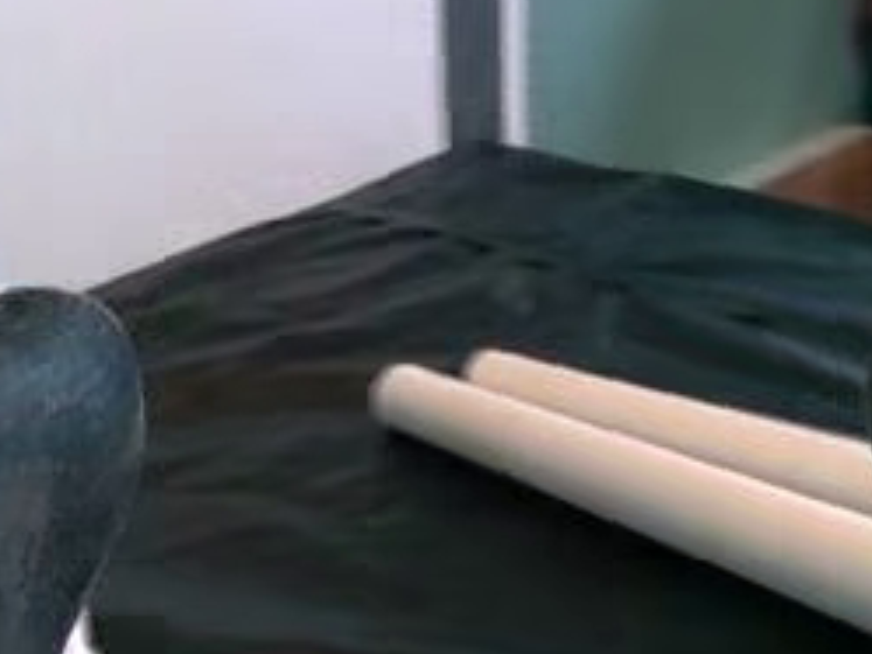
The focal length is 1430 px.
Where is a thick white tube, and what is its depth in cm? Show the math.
Location: (828, 557)
Opposite edges: (649, 538), (685, 454)
Size in pixels = sqrt((685 - 649)^2 + (538 - 454)^2) = 91 px
Actual size ≈ 3.0 cm
Distance from the camera = focal length * actual size / size in pixels = 1430 * 3.0 / 91 = 47.1 cm
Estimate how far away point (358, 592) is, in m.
0.46
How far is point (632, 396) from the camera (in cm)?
51.8
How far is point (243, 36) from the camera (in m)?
0.80
